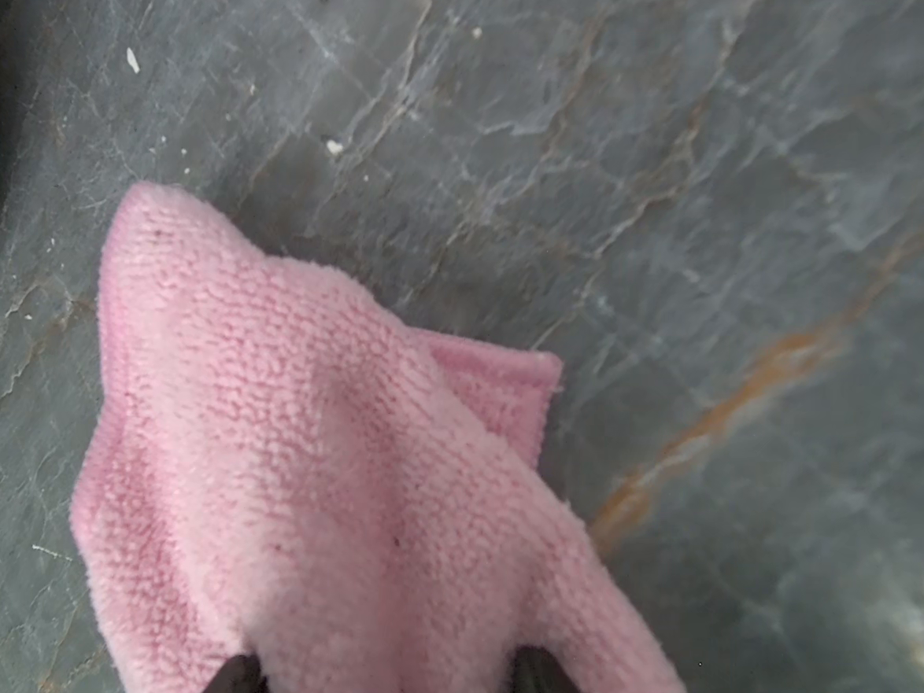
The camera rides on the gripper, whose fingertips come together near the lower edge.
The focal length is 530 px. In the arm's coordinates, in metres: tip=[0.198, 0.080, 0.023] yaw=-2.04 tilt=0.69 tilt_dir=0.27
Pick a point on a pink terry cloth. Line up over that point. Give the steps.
Pink terry cloth: pixel (316, 512)
Where the gripper would land: (391, 679)
Gap right in the picture ≈ -0.006 m
Gap up in the picture ≈ 0.030 m
Picture right, in the arm's axes = (cos(yaw), sin(yaw)) = (cos(-2.04), sin(-2.04)) = (-0.452, -0.892)
Picture up, in the arm's axes = (-sin(yaw), cos(yaw)) = (0.892, -0.452)
Move = gap right · picture right + gap up · picture up = -0.006 · (-0.452, -0.892) + 0.030 · (0.892, -0.452) = (0.029, -0.008) m
New position = tip + move = (0.198, 0.080) + (0.029, -0.008) = (0.227, 0.072) m
Distance to move = √(0.029² + (-0.008)²) = 0.030 m
Lined up already (within 0.02 m)? 0.030 ≥ 0.02, so no
